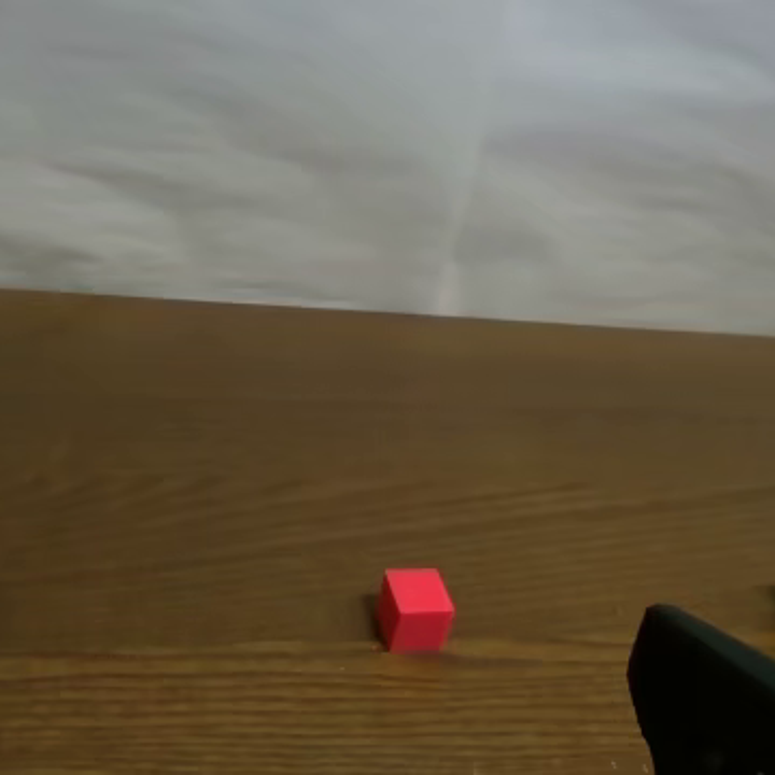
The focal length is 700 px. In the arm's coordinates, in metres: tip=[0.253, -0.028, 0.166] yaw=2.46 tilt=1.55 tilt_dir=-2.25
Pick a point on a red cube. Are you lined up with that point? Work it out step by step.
Red cube: pixel (414, 601)
Going straight down, the gripper lands: below the picture
Gap right in the picture ~ 0.066 m
Gap up in the picture ~ 0.165 m
Picture right, in the arm's axes = (cos(yaw), sin(yaw)) = (cos(2.46), sin(2.46)) = (-0.777, 0.630)
Picture up, in the arm's axes = (-sin(yaw), cos(yaw)) = (-0.630, -0.777)
Move = gap right * picture right + gap up * picture up = 0.066 * (-0.777, 0.630) + 0.165 * (-0.630, -0.777) = (-0.155, -0.087) m
Goal = tip + move = (0.253, -0.028) + (-0.155, -0.087) = (0.098, -0.115) m
Length of the move = sqrt((-0.155)**2 + (-0.087)**2) = 0.178 m
Lined up (within 0.02 m)? 0.178 >= 0.02, so no
